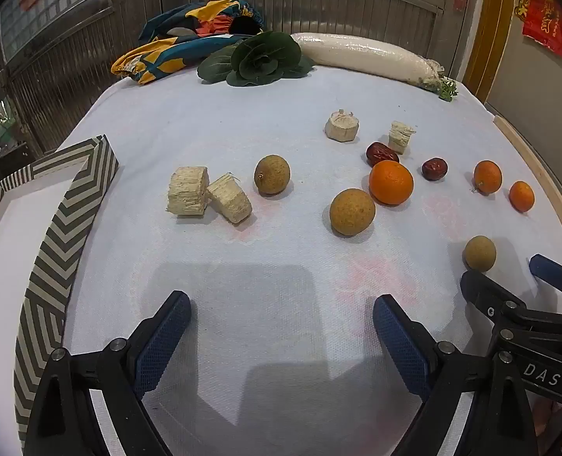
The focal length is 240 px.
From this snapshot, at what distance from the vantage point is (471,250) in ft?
0.397

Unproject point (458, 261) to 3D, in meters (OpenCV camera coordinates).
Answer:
(0.122, 0.022, 0.130)

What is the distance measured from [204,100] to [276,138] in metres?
0.131

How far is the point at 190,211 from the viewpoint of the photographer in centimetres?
13.8

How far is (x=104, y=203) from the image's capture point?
15.6 cm

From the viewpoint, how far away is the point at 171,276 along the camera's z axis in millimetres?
123

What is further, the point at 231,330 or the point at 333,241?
the point at 333,241

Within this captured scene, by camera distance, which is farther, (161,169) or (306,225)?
(161,169)

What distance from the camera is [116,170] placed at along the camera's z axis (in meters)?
0.180

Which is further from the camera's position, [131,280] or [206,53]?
[206,53]

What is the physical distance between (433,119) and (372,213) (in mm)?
249

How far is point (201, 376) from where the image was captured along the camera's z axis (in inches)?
3.63

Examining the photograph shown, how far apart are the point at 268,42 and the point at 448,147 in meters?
0.272

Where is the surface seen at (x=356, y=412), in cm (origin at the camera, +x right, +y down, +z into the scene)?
(3.5, 8.5, 8.3)

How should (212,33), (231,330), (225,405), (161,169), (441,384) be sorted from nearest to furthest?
1. (441,384)
2. (225,405)
3. (231,330)
4. (161,169)
5. (212,33)

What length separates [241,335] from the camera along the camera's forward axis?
4.17 inches

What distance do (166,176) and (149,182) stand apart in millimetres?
15

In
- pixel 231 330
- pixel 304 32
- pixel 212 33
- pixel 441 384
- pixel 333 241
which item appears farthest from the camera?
pixel 304 32

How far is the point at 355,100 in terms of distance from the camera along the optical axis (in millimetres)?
261

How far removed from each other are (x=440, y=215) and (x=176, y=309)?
18.4cm

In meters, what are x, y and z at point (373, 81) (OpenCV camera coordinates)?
(0.150, -0.240, 0.319)

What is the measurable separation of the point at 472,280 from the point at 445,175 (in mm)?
117

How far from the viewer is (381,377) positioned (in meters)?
0.093
